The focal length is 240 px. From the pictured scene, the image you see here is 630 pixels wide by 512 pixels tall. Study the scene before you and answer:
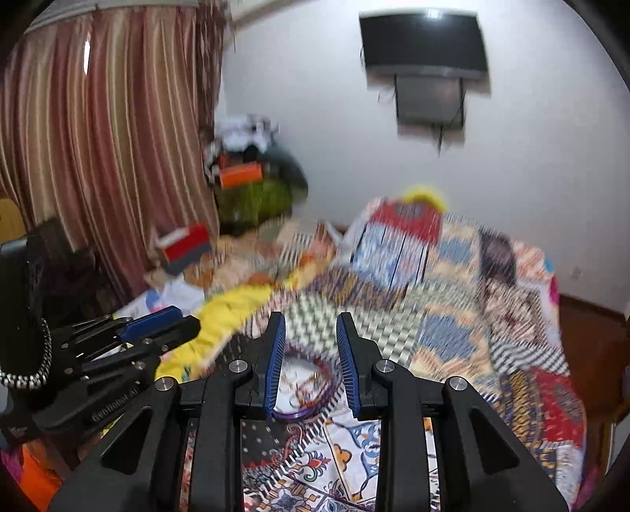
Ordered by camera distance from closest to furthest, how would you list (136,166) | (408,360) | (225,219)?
1. (408,360)
2. (136,166)
3. (225,219)

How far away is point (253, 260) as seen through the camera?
0.98 metres

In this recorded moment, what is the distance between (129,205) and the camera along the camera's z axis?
1.32m

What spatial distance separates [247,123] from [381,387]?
1.80 metres

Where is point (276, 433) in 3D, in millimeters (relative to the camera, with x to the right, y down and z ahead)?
(-42, 238, 271)

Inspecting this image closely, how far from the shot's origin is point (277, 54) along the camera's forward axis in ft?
4.42

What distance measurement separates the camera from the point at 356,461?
0.23 m

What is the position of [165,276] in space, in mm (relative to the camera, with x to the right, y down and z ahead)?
(-755, 87, 1143)

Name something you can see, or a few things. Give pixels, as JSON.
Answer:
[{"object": "red bracelet", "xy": [311, 388]}]

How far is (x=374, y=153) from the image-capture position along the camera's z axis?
141.3 centimetres

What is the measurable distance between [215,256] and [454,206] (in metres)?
1.38

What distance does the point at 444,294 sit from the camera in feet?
1.74

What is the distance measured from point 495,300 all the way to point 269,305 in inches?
23.66

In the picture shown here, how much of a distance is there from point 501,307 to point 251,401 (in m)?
0.69

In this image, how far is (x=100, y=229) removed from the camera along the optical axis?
116.8 centimetres

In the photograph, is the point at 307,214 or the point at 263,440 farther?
the point at 307,214

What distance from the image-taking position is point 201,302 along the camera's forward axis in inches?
29.61

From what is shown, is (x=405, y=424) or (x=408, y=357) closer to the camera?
(x=405, y=424)
